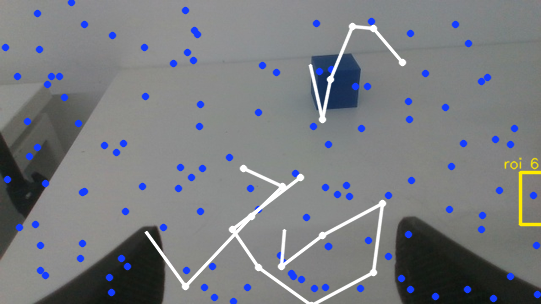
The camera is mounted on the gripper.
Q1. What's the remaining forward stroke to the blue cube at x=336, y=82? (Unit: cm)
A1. 34.3 cm

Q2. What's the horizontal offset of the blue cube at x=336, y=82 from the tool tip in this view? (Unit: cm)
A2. right 7.3 cm

